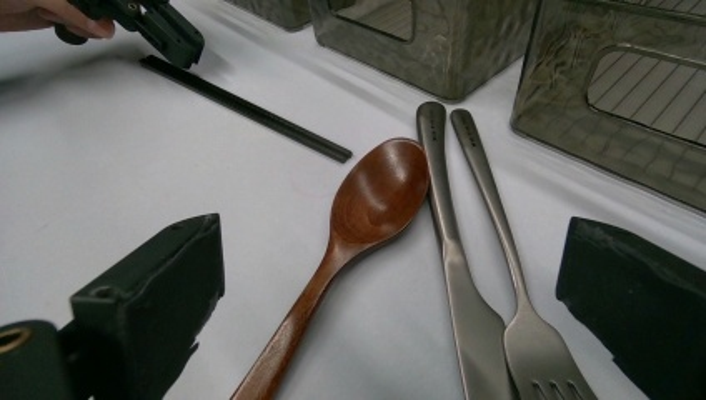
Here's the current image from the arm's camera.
Input: Determine the distance from the metal knife @ <447, 217> to the metal fork @ <490, 207>.
Output: 2.1 cm
Input: Determine the distance from pixel <283, 77> to the brown wooden spoon @ <378, 195>.
Output: 15.7 cm
Input: Determine the distance from pixel <502, 90> to pixel <533, 130>.
Output: 4.9 cm
Input: Determine the distance from pixel <575, 339> to pixel <390, 230>.
Output: 8.0 cm
Input: Determine the distance from pixel <405, 245> to pixel <217, 380>.
Output: 9.5 cm
Input: From the camera, how far is the metal knife @ <447, 217>?
Output: 17.0 cm
Input: Compute the depth of the metal fork @ <490, 207> in camera coordinates.
Output: 17.1 cm
Input: What's the depth to the brown wooden spoon @ <378, 195>?
Output: 17.2 cm
